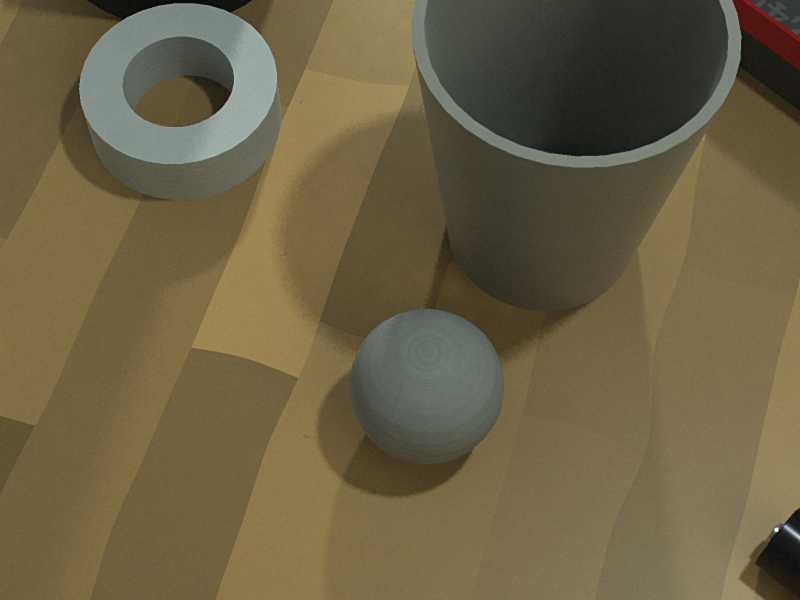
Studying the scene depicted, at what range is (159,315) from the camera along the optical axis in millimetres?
418

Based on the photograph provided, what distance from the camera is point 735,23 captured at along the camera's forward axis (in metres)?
0.35

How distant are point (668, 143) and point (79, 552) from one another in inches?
7.12

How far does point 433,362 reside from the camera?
36.8 cm

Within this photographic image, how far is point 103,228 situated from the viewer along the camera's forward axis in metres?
0.43

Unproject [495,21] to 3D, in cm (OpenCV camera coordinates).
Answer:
(2.5, -7.2, 39.1)

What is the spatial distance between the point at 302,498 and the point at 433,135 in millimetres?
101

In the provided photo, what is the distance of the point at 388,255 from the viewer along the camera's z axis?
42.7cm

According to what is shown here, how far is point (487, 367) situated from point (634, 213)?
2.06 inches

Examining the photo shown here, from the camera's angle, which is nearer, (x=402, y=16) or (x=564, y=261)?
(x=564, y=261)

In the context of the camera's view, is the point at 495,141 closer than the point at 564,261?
Yes

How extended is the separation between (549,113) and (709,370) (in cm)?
8.5

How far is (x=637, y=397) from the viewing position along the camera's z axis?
407 mm

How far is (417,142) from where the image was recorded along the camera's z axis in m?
0.45

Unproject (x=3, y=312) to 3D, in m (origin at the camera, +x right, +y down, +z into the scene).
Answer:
(-0.110, 0.003, 0.418)

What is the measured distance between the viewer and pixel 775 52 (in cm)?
44.1

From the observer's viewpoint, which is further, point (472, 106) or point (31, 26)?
point (31, 26)

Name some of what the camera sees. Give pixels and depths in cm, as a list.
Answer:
- ball (426, 386): 36.6 cm
